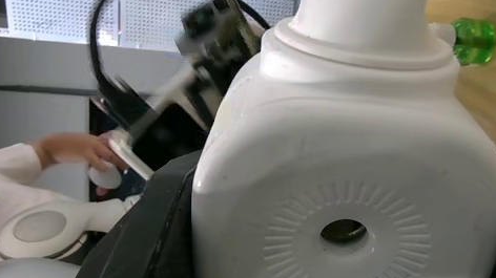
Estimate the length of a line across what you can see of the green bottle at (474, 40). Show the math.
Physical size: about 4.2 cm
Endpoints: (473, 19), (476, 64)
Apparent size = sqrt((476 - 473)^2 + (64 - 19)^2) = 45 px
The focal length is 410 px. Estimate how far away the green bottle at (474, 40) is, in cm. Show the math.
Distance from the camera = focal length * physical size / apparent size = 410 * 4.2 / 45 = 38.3 cm
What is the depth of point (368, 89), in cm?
6.7
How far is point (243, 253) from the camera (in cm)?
7.4
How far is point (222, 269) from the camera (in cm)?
7.5
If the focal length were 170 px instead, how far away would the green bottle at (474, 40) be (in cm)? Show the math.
Distance from the camera = focal length * physical size / apparent size = 170 * 4.2 / 45 = 15.9 cm
